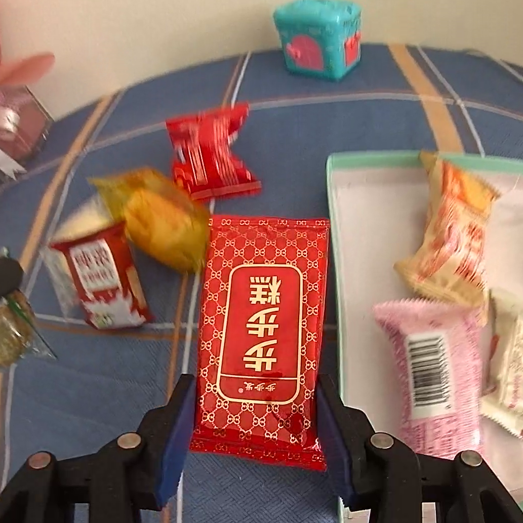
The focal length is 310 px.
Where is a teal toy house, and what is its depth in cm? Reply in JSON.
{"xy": [314, 53], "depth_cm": 25.6}
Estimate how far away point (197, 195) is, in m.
0.243
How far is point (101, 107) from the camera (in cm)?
39.0
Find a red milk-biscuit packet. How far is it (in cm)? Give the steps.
Pixel: (260, 326)
Edge pixels: (199, 339), (320, 344)
Apparent size = sqrt((320 - 199)**2 + (344 - 339)**2) = 121 px
Real size ~ 4.6 cm
Depth = focal length * real size / apparent size = 310 * 4.6 / 121 = 11.8 cm
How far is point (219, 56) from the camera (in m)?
0.356
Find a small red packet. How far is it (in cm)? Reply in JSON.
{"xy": [207, 170], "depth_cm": 23.5}
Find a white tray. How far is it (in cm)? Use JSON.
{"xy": [378, 193], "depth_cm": 20.3}
